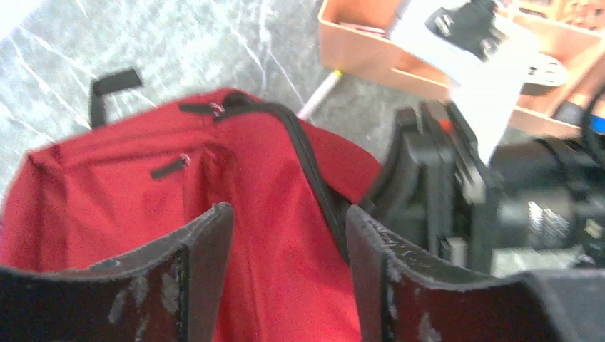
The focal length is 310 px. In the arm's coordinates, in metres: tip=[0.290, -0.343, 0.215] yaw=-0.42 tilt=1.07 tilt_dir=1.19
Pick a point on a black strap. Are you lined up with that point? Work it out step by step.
Black strap: pixel (120, 81)
Going straight down, the gripper lands at: (308, 220)
Gap right in the picture ≈ -0.239 m
Gap up in the picture ≈ 0.172 m
Picture right, in the arm's axes = (cos(yaw), sin(yaw)) = (cos(-0.42), sin(-0.42)) = (0.913, -0.408)
Picture up, in the arm's axes = (-sin(yaw), cos(yaw)) = (0.408, 0.913)
Move = gap right × picture right + gap up × picture up = -0.239 × (0.913, -0.408) + 0.172 × (0.408, 0.913) = (-0.148, 0.255) m
New position = tip + move = (0.290, -0.343) + (-0.148, 0.255) = (0.142, -0.088) m
Length of the move = √((-0.148)² + 0.255²) = 0.295 m
Lined up (within 0.02 m)? 0.295 ≥ 0.02, so no
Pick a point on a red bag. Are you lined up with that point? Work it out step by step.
Red bag: pixel (219, 147)
Going straight down, the gripper lands at: (308, 220)
Gap right in the picture ≈ -0.090 m
Gap up in the picture ≈ 0.072 m
Picture right, in the arm's axes = (cos(yaw), sin(yaw)) = (cos(-0.42), sin(-0.42)) = (0.913, -0.408)
Picture up, in the arm's axes = (-sin(yaw), cos(yaw)) = (0.408, 0.913)
Move = gap right × picture right + gap up × picture up = -0.090 × (0.913, -0.408) + 0.072 × (0.408, 0.913) = (-0.053, 0.102) m
New position = tip + move = (0.290, -0.343) + (-0.053, 0.102) = (0.237, -0.241) m
Length of the move = √((-0.053)² + 0.102²) = 0.115 m
Lined up (within 0.02 m)? 0.115 ≥ 0.02, so no
